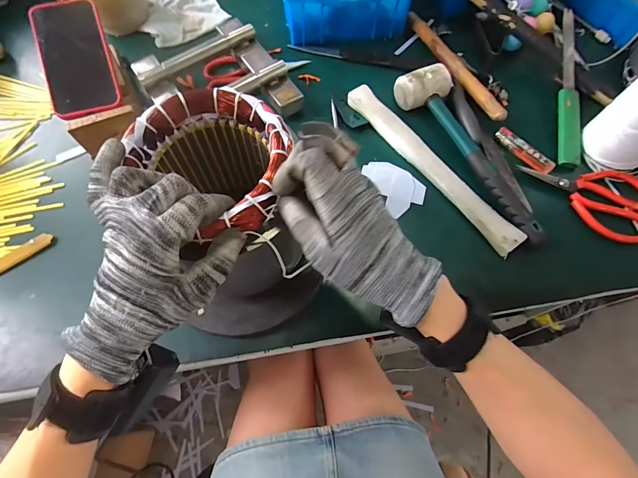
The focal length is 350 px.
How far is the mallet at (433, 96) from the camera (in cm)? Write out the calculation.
Opposite edges: (424, 66), (531, 243)
Actual size ≈ 26.8 cm
Size in pixels = √((531 − 424)² + (243 − 66)²) = 207 px
Depth = focal length × actual size ÷ size in pixels = 350 × 26.8 ÷ 207 = 45.3 cm
